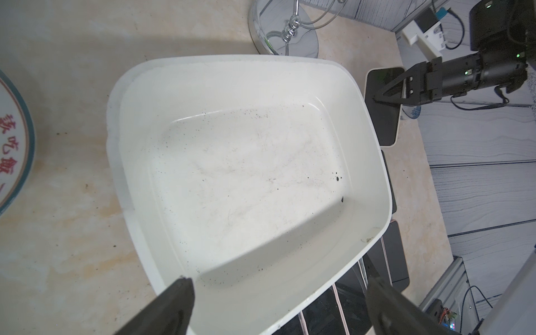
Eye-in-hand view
| the phone fingertip range | 387 millimetres |
